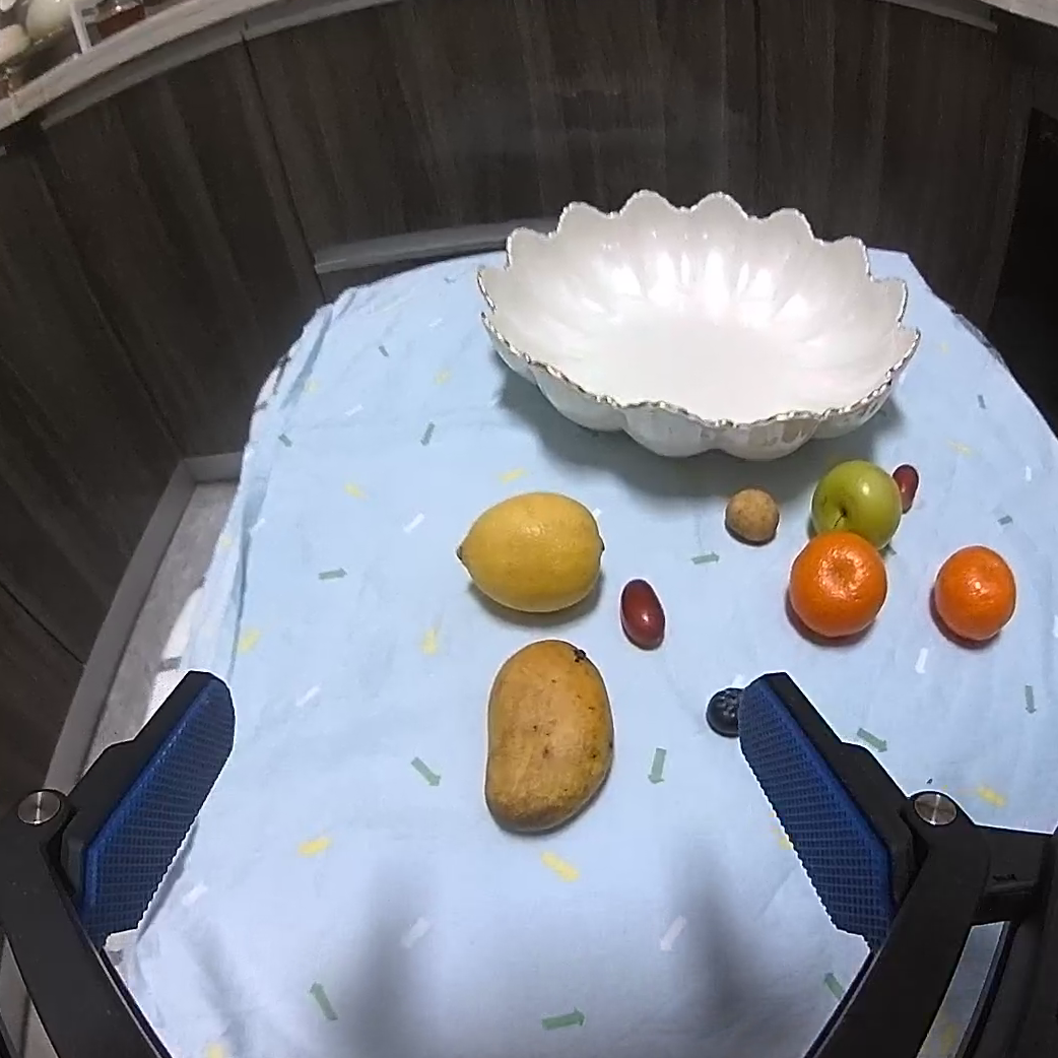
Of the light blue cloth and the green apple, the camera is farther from the green apple.
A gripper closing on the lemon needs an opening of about 59 mm.
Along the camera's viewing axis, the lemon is 261 mm out.
